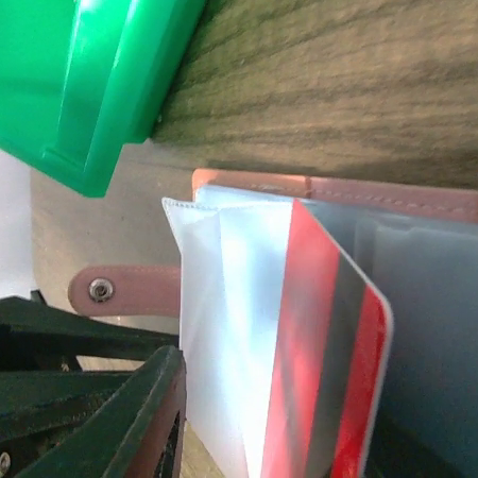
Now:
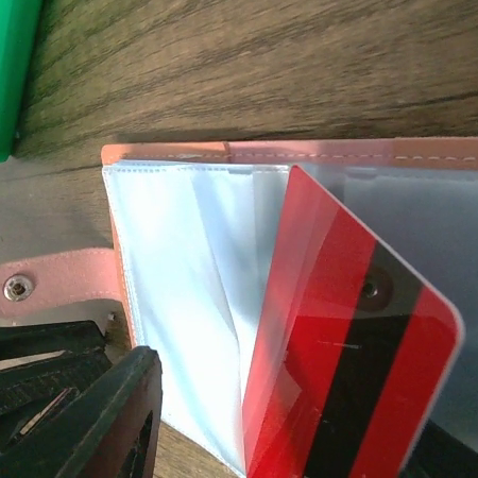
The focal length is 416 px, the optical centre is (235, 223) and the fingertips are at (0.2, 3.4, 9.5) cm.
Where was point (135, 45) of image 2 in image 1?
[324, 39]
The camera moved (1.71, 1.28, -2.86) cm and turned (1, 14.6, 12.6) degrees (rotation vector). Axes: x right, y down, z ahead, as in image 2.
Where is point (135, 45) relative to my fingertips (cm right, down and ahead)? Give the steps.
Match in image 1: (324, 39)
Lens distortion: small
With the camera's turn undone = (324, 39) rotated by (-1, -14.6, -12.6) degrees = (177, 46)
Shift in x = 177 − 135 = 42 px
Pixels from centre = 177 − 235 = -58 px
Depth = (focal length × move right − pixels from centre × move ahead) / shift = (416 × 1.71 − (-58) × (-2.86)) / 42 = (711.36 − 165.88) / 42 = 545.48 / 42 = 13.0 cm
Right of the camera = (x − centre x) × depth / focal length = (135 − 235) × 13.0 / 416 = -3.1 cm
Down from the camera = (y − centre y) × depth / focal length = (45 − 223) × 13.0 / 416 = -5.6 cm
From the fingertips = (right, down, depth) − fingertips = (-3.1, -5.6, 13.0) − (0.2, 3.4, 9.5) = (-3.3, -9.0, 3.5) cm
Is that point where the fingertips would close? no
